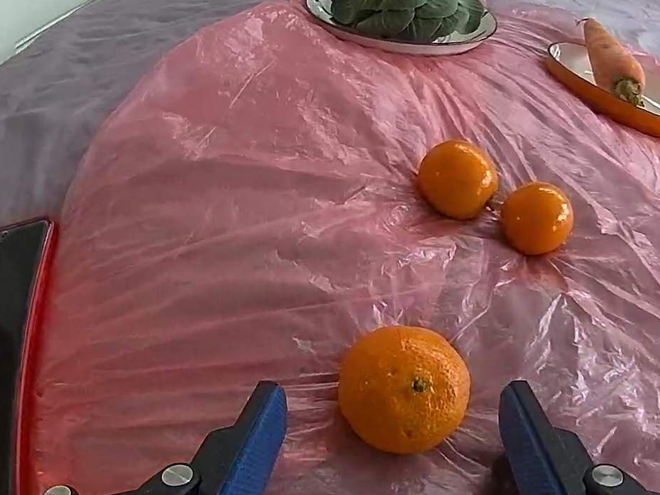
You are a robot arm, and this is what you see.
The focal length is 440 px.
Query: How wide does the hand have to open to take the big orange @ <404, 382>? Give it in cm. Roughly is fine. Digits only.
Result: 4
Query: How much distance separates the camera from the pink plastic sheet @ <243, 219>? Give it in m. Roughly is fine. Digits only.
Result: 0.18
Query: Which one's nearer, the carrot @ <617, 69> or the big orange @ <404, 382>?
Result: big orange
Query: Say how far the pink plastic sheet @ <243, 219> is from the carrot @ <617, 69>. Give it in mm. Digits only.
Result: 339
